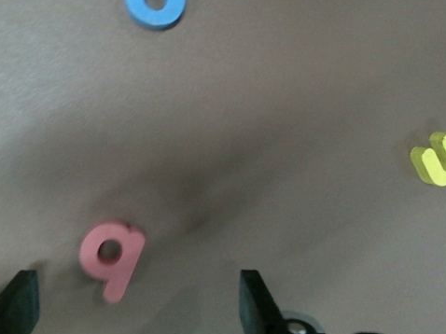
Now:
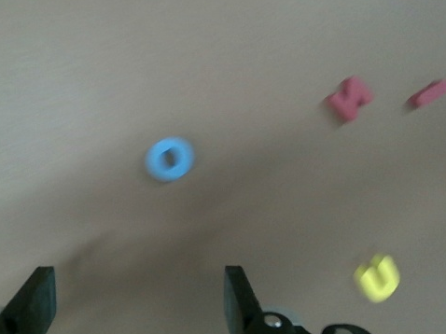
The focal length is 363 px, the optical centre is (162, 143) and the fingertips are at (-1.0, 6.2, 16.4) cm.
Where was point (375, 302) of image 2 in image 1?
[439, 185]
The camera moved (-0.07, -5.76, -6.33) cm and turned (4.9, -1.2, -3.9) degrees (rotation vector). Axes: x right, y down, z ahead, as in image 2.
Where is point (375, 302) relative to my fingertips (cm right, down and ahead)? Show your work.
Same point in image 1: (439, 185)
Lens distortion: small
Corrected for the turn = (439, 185) rotated by (-4.9, 1.2, 3.9) degrees = (451, 238)
Shift in x = 451 - 375 = 76 px
Pixels from centre = 451 - 162 = 289 px
Depth = (focal length * move right - pixels from centre * move ahead) / shift = (363 * (-0.07) - 289 * (-6.33)) / 76 = (-25.41 - (-1829.37)) / 76 = 1803.96 / 76 = 23.7 cm
Right of the camera: about 14.1 cm
Down from the camera: about 10.6 cm
From the fingertips = (right, down, depth) - fingertips = (14.1, 10.6, 23.7) - (-1.0, 6.2, 16.4) = (15.1, 4.4, 7.3) cm
Between the fingers? no
